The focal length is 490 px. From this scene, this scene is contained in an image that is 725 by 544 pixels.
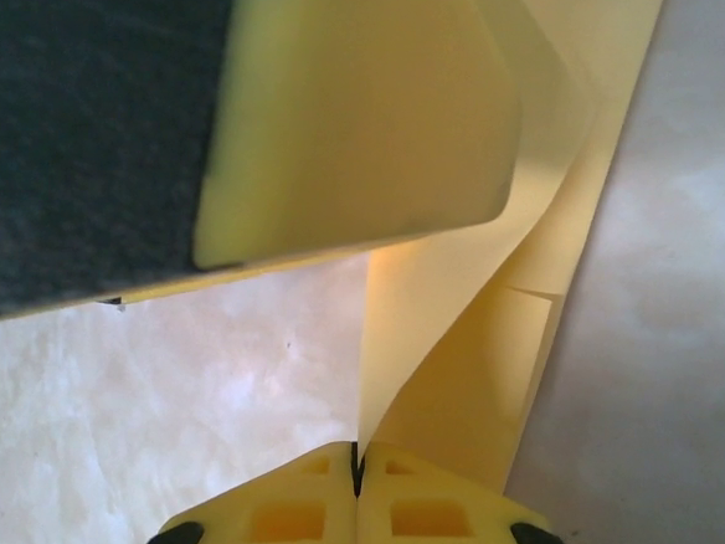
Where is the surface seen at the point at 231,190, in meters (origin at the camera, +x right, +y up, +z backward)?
(-0.008, 0.005, -0.031)

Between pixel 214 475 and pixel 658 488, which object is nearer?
pixel 658 488

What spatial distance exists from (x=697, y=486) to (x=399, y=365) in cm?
5.3

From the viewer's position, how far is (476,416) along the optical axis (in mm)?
90

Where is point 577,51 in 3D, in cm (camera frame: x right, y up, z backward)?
(3.9, 4.0, -9.0)

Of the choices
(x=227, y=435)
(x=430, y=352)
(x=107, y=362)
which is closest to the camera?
(x=430, y=352)

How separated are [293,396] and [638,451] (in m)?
0.07

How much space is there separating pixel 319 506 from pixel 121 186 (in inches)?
2.17

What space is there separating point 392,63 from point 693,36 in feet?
0.23

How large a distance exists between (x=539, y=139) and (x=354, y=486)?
2.64 inches

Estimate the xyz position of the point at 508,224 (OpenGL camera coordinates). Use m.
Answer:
(0.027, 0.009, -0.090)

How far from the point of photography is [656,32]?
0.08 m

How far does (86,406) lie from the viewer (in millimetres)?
178

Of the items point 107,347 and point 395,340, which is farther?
point 107,347

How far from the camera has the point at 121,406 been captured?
6.44 inches

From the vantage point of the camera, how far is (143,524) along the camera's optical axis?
0.15 m

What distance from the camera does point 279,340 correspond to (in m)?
0.12

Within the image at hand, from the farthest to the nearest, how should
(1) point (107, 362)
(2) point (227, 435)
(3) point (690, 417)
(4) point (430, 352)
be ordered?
(1) point (107, 362)
(2) point (227, 435)
(4) point (430, 352)
(3) point (690, 417)

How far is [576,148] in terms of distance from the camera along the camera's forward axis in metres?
0.09

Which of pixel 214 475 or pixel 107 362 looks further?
pixel 107 362

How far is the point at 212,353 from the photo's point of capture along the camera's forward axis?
13.9 centimetres

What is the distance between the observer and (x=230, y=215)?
31 millimetres
